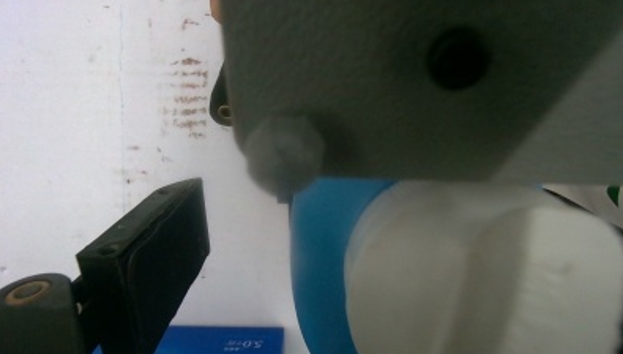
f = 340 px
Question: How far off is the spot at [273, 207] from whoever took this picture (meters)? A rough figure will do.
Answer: 0.33 m.

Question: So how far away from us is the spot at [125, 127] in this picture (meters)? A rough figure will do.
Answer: 0.32 m.

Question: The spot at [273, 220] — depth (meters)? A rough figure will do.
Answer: 0.33 m.

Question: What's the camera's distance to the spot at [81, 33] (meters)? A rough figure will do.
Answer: 0.30 m.

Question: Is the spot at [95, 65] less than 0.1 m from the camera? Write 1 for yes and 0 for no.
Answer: 0

